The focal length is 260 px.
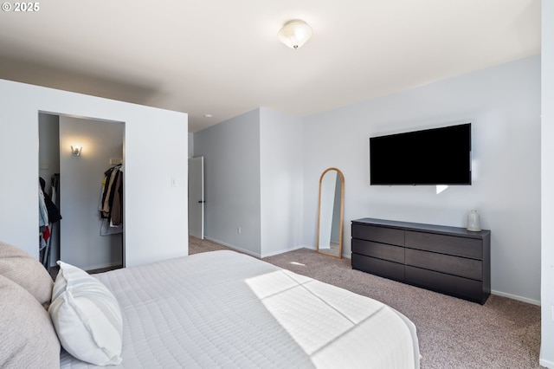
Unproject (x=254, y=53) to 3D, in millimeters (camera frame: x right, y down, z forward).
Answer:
(-219, -1250, 2504)

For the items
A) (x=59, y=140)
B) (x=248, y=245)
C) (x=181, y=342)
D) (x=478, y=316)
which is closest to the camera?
(x=181, y=342)

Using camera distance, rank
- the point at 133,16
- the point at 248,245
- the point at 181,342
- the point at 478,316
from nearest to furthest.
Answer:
the point at 181,342 < the point at 133,16 < the point at 478,316 < the point at 248,245

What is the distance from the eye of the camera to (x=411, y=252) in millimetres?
3041

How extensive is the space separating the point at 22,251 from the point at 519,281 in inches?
160

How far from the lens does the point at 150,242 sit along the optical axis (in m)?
2.98

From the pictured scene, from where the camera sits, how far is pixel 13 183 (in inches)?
87.0

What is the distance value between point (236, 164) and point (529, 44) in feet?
12.9

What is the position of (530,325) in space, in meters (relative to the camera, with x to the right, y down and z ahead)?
(2.13, 1.18, 2.21)

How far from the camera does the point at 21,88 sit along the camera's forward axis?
227cm

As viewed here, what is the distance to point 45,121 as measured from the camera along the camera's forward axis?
3562 mm

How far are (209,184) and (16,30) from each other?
3705 millimetres

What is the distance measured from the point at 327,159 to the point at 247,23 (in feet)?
9.16

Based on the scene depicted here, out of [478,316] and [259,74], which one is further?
[259,74]

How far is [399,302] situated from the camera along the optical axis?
8.59 feet

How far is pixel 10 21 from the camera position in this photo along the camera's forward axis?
197cm

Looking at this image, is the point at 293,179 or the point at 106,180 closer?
the point at 106,180

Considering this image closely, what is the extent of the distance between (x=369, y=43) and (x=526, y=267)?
271 centimetres

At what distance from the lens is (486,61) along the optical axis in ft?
8.90

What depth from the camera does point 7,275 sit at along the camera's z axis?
41.4 inches

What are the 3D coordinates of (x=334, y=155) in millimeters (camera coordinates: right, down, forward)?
(958, -483, 4375)

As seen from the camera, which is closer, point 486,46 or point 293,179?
point 486,46

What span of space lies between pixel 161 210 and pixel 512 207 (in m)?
3.80
